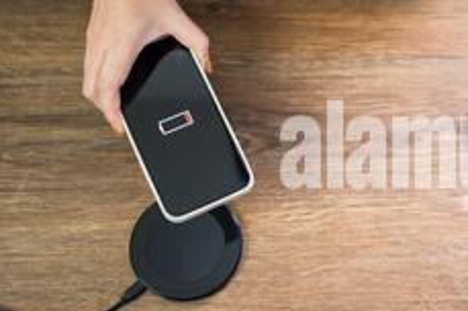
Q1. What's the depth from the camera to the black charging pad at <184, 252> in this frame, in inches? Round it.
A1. I'd estimate 43 inches.

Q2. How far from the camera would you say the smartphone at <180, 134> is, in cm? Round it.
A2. Somewhere near 106 centimeters.

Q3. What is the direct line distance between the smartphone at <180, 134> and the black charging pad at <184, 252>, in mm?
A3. My estimate is 109 millimeters.

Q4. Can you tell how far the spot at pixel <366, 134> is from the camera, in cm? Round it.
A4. Roughly 113 centimeters.

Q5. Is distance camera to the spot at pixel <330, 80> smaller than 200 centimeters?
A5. yes

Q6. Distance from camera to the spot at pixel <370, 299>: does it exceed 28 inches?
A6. yes

